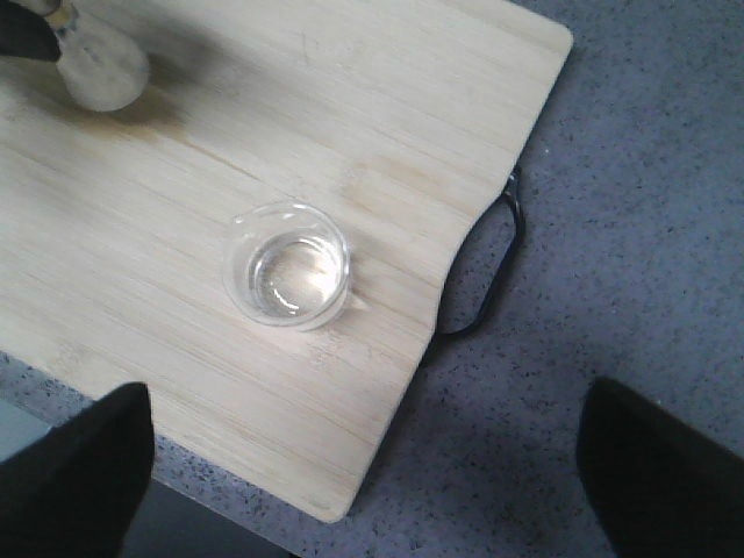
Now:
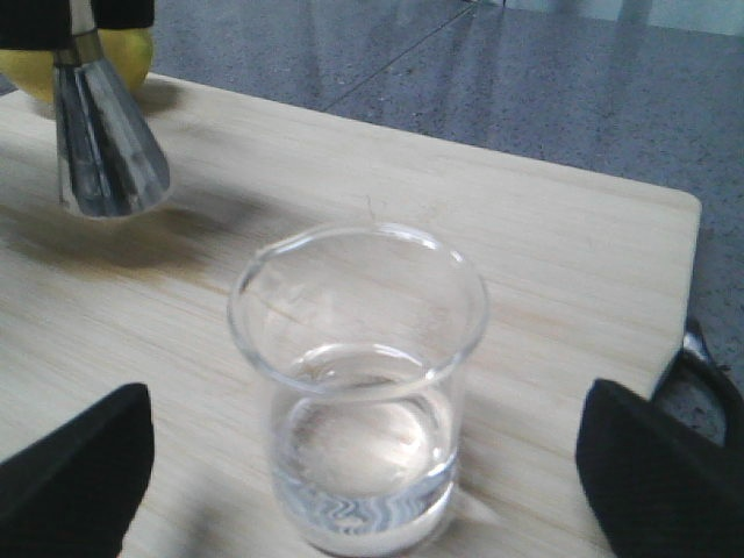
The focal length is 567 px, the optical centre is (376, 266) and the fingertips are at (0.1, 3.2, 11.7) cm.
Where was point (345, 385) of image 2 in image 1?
[289, 243]
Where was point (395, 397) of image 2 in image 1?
[319, 244]
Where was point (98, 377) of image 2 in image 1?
[138, 223]
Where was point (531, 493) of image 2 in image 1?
[386, 294]
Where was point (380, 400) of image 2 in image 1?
[309, 249]
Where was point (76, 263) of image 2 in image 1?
[86, 119]
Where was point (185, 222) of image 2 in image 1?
[156, 70]
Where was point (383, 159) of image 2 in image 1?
out of view
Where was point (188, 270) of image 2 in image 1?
[173, 127]
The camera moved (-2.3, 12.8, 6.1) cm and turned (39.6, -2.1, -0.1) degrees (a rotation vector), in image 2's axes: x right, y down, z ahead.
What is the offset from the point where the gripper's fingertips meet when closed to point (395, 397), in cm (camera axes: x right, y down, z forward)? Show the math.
Same point in image 1: (319, 244)
Lens distortion: small
With the camera's turn undone = (319, 244) rotated by (-39.6, 2.1, 0.1) degrees = (329, 698)
Parallax in y = 698 - 397 = 301 px
Pixels from centre = 698 - 266 = 432 px
Depth = (focal length * move down - pixels from centre * move ahead) / parallax = (567 * 12.8 - 432 * 6.1) / 301 = (7257.6 - 2635.2) / 301 = 4622.4 / 301 = 15.4 cm
Right of the camera = (x - centre x) * depth / focal length = (395 - 376) * 15.4 / 567 = 0.5 cm
Down from the camera = (y - centre y) * depth / focal length = (397 - 266) * 15.4 / 567 = 3.6 cm
Offset = (right, down, depth) - fingertips = (0.5, 3.6, 15.4) - (0.1, 3.2, 11.7) = (0.4, 0.4, 3.7) cm
Between the fingers? no
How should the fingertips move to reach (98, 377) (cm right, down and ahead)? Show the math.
Same point in image 1: (138, 223)
Lens distortion: small
With the camera's turn undone = (138, 223) rotated by (-39.6, 2.1, 0.1) degrees = (114, 663)
Parallax in y = 663 - 377 = 286 px
Pixels from centre = 663 - 266 = 397 px
Depth = (focal length * move down - pixels from centre * move ahead) / parallax = (567 * 12.8 - 397 * 6.1) / 286 = (7257.6 - 2421.7) / 286 = 4835.9 / 286 = 16.9 cm
Right of the camera = (x - centre x) * depth / focal length = (98 - 376) * 16.9 / 567 = -8.3 cm
Down from the camera = (y - centre y) * depth / focal length = (377 - 266) * 16.9 / 567 = 3.3 cm
Offset = (right, down, depth) - fingertips = (-8.3, 3.3, 16.9) - (0.1, 3.2, 11.7) = (-8.4, 0.1, 5.2) cm
Between the fingers? no
